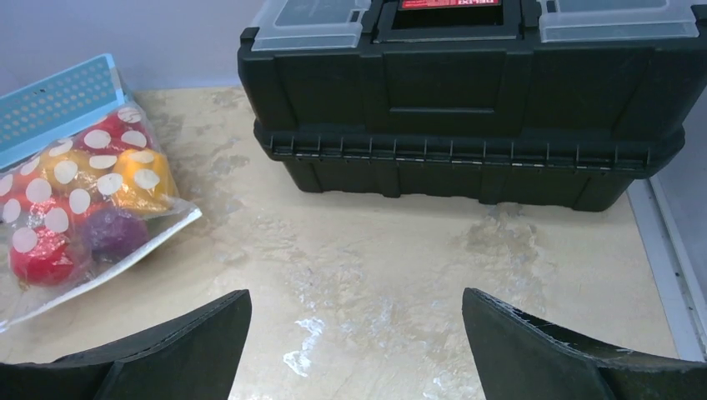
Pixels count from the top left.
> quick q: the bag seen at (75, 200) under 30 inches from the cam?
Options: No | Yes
Yes
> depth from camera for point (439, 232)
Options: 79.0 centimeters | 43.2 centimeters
43.2 centimeters
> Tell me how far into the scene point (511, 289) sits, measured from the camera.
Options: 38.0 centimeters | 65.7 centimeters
38.0 centimeters
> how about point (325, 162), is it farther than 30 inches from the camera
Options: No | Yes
No
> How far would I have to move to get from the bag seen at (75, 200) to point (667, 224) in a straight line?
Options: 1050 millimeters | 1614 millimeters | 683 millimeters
683 millimeters
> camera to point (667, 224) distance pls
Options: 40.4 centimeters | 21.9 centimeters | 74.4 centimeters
40.4 centimeters
